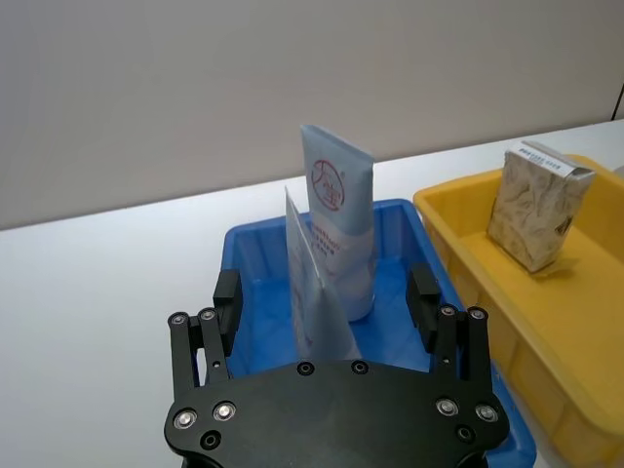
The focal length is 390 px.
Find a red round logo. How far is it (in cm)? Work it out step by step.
Pixel: (326, 179)
Opposite edges: (319, 160), (336, 210)
Size in pixels = √((336 - 319)² + (210 - 160)²) = 53 px
Real size ≈ 3.8 cm
Depth = focal length × real size / size in pixels = 390 × 3.8 / 53 = 28.0 cm
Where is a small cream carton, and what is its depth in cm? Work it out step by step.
Pixel: (542, 189)
Opposite edges: (498, 191), (570, 224)
Size in pixels = √((570 - 498)² + (224 - 191)²) = 79 px
Real size ≈ 6.8 cm
Depth = focal length × real size / size in pixels = 390 × 6.8 / 79 = 33.6 cm
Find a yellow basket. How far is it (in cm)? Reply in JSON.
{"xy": [556, 322], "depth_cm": 32.5}
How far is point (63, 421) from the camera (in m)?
0.305
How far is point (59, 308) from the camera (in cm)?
39.5
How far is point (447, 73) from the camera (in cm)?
48.1
